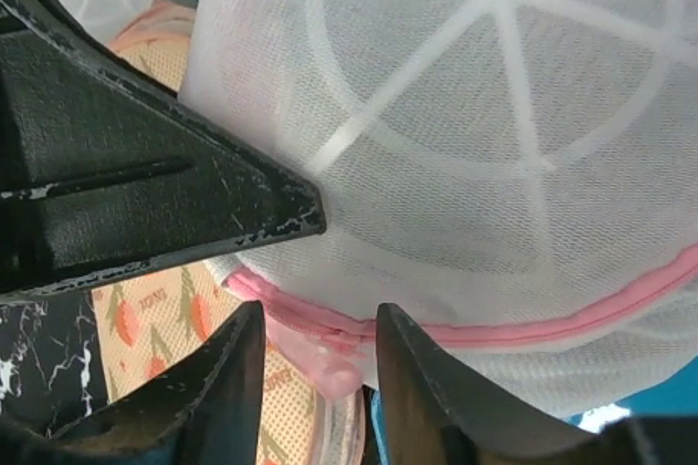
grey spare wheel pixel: Not found
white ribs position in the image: (x=501, y=3)
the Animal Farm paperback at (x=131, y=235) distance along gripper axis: Not visible
